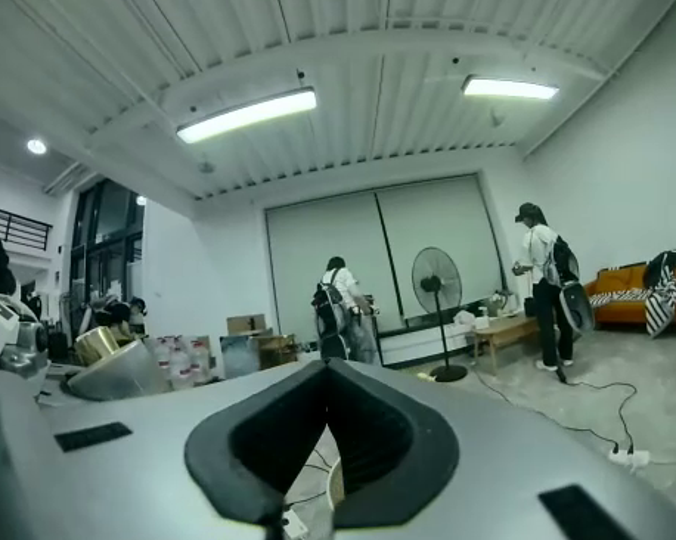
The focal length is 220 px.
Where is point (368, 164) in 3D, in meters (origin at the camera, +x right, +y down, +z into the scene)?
(0.435, -1.467, 2.904)

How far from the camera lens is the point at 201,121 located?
1261mm

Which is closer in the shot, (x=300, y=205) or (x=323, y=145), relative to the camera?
(x=323, y=145)

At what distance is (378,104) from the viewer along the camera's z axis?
1840mm

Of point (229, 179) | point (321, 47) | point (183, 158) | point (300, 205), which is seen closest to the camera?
point (321, 47)

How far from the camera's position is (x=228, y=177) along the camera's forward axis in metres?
2.594

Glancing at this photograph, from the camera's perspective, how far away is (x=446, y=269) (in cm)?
225.2

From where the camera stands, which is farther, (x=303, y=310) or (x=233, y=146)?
(x=303, y=310)

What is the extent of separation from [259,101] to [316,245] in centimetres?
200.5

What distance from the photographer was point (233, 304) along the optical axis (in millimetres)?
2880

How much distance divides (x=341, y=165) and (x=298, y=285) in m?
1.768

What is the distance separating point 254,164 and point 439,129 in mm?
2349

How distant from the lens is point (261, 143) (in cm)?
213.0

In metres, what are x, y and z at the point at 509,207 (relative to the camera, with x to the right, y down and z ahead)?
(2.551, -0.877, 2.783)

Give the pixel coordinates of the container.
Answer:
(114, 374)

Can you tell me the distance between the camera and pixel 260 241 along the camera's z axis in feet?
9.673

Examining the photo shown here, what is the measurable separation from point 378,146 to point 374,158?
275 mm

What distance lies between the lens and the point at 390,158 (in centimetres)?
290.0

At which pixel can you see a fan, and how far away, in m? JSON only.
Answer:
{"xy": [437, 282], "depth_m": 2.247}
